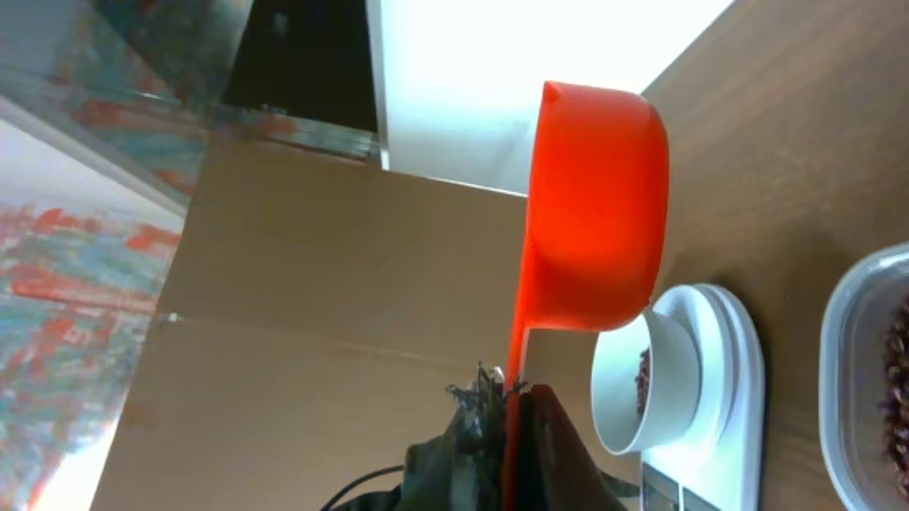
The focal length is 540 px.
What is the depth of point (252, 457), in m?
1.05
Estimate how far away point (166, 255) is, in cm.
203.6
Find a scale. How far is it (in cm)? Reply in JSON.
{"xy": [702, 469], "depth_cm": 39.8}
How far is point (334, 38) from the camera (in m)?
1.27
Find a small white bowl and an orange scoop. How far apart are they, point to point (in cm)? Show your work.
Small white bowl: at (674, 357), depth: about 38.9 cm
Orange scoop: at (597, 207), depth: about 10.7 cm
Difference in the image plane: about 14.3 cm
Depth difference = 38.9 - 10.7 = 28.2 cm
Straight-line distance = sqrt(difference in the image plane^2 + depth difference^2) = sqrt(14.3^2 + 28.2^2) = 31.6 cm
